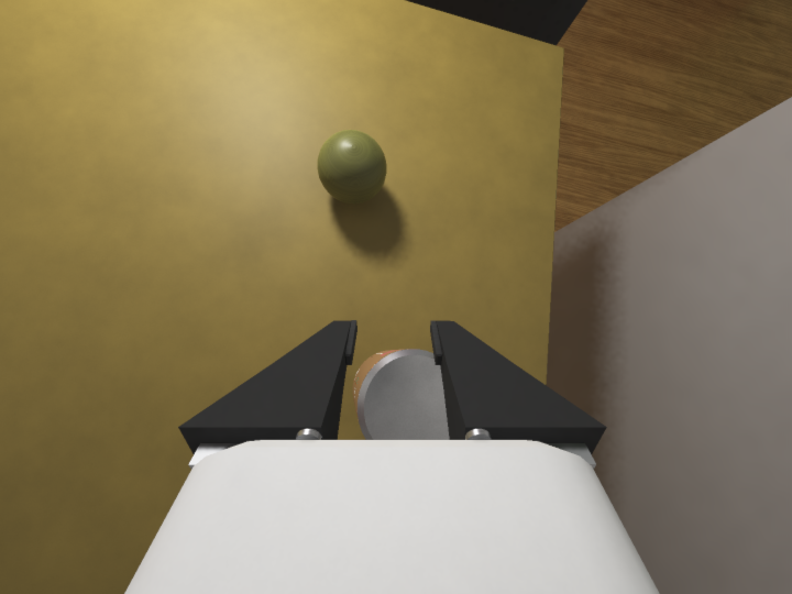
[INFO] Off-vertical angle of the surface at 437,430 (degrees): 90
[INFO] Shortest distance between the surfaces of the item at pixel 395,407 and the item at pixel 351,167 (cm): 14.5
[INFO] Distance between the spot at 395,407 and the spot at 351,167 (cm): 20.3
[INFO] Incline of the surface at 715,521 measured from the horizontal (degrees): 90
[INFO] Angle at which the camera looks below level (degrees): 77
